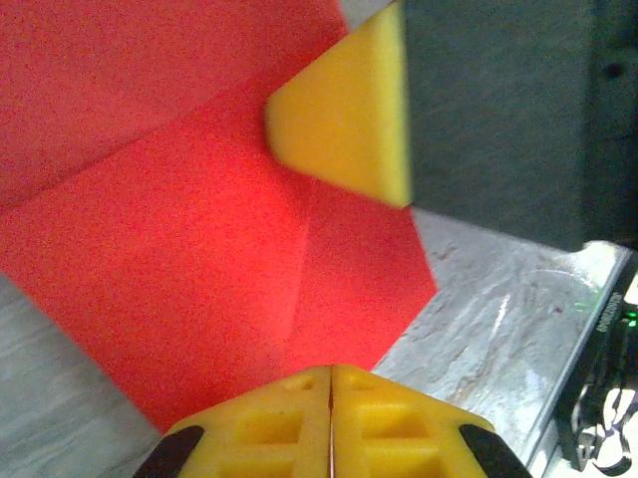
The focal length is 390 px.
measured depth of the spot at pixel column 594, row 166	2.9 in
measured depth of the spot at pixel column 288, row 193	4.0 in
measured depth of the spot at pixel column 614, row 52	2.7 in
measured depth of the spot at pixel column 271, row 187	3.9 in
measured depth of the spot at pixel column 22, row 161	2.6 in
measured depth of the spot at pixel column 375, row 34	2.6 in
